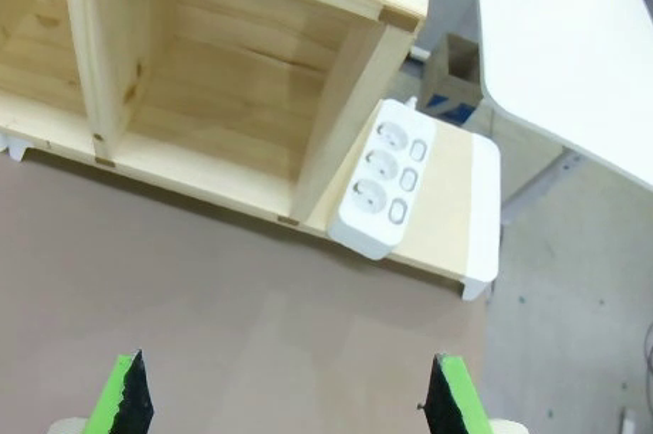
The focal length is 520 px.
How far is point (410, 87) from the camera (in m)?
2.022
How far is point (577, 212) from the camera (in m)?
1.887
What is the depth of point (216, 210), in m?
0.560
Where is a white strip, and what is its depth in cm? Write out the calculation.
Pixel: (383, 183)
Edges: (354, 167), (416, 193)
Apparent size = √((416 − 354)² + (193 − 167)²) = 67 px
Actual size ≈ 6.8 cm
Distance from the camera = focal length × actual size ÷ apparent size = 520 × 6.8 ÷ 67 = 52.8 cm
